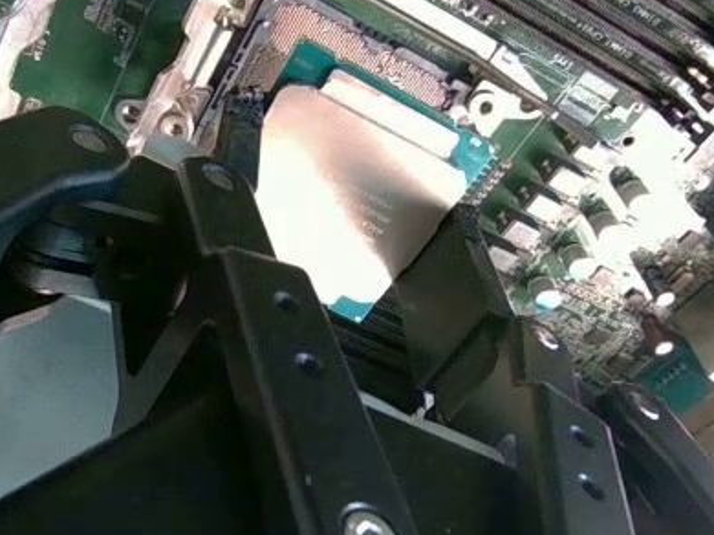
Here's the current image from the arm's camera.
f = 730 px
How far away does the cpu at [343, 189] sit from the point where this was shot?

Somewhere near 15.4 cm.

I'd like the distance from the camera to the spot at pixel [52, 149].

Roughly 9.8 cm from the viewpoint.

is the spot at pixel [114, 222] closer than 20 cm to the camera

yes

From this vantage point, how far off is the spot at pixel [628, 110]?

20.4 cm from the camera.

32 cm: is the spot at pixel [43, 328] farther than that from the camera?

no

